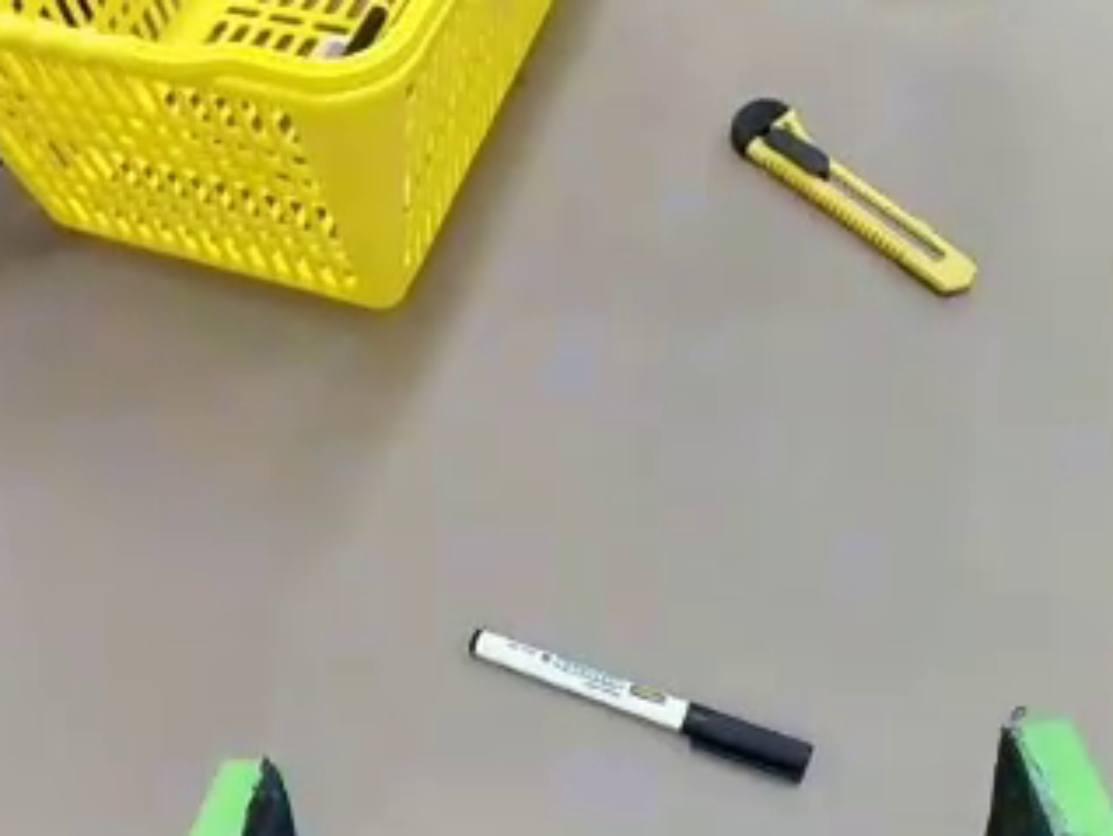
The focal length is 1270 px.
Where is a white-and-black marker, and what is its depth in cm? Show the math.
Position in the image: (712, 729)
Opposite edges: (469, 644), (805, 764)
Span in the image = √((805 − 469)² + (764 − 644)²) = 357 px
Physical span ≈ 13.6 cm
Distance = focal length × physical span ÷ span in the image = 1270 × 13.6 ÷ 357 = 48.4 cm
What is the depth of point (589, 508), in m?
0.518
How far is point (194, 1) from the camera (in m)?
0.656
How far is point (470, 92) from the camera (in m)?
0.537
